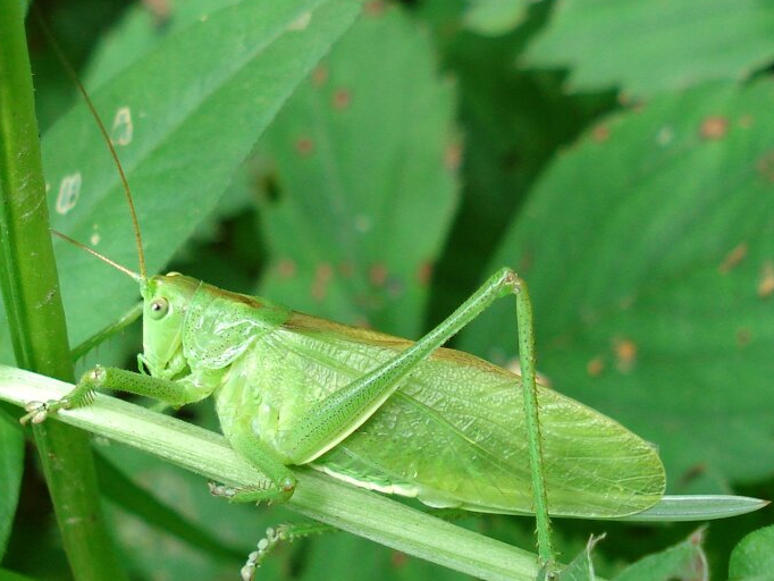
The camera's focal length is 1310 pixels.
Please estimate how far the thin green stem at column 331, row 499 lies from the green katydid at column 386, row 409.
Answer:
1.9 cm
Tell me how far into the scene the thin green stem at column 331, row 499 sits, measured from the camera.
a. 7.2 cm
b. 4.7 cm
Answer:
a.
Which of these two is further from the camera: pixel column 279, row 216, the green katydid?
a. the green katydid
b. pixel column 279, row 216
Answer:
b.
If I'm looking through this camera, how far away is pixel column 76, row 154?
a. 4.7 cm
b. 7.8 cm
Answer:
b.
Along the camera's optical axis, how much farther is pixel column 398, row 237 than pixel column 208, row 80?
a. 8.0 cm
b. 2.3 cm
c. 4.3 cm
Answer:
c.
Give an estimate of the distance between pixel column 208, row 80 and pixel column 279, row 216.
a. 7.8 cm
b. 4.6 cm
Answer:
b.
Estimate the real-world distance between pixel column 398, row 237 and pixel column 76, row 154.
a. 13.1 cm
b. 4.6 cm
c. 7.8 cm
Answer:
b.
